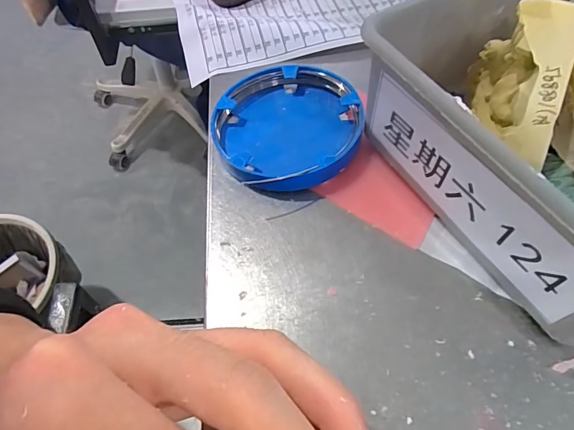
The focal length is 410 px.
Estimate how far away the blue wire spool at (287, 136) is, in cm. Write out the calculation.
Opposite edges: (209, 126), (364, 126)
Actual span: about 8.3 cm
Apparent span = 364 - 209 = 155 px
Distance = focal length * actual span / apparent span = 410 * 8.3 / 155 = 22.0 cm
